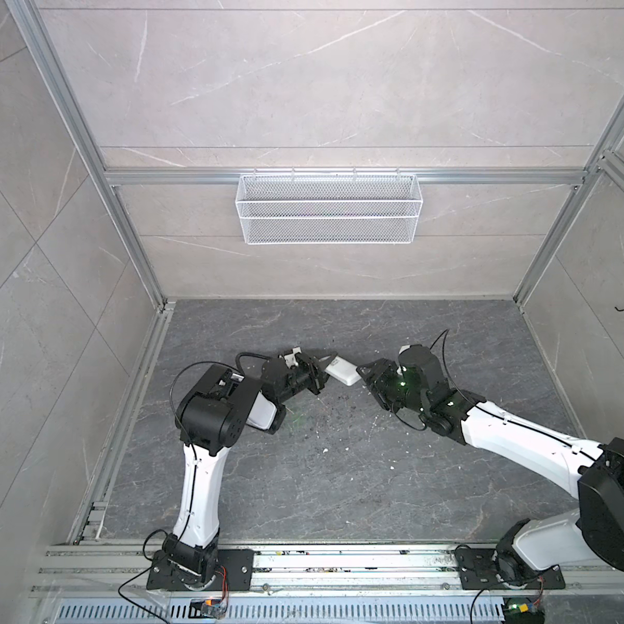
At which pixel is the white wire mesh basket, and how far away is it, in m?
(311, 215), 0.955 m
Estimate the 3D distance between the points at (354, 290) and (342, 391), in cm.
38.0
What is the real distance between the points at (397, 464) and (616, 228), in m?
0.749
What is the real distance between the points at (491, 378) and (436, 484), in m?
0.356
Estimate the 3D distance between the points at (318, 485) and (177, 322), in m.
0.664
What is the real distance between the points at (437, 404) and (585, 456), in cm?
23.3
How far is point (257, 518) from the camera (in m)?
0.816
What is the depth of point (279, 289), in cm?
124.5
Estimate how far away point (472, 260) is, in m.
1.152
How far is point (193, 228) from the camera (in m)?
1.060
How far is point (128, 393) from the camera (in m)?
1.071
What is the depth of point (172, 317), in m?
1.190
